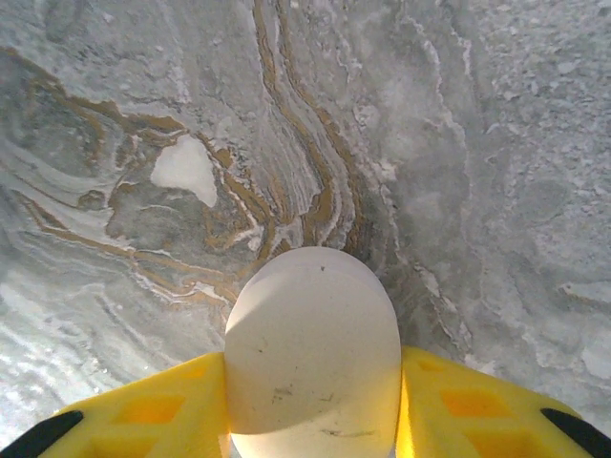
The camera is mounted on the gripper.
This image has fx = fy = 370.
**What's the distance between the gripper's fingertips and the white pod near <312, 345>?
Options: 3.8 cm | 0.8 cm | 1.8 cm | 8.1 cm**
1.8 cm

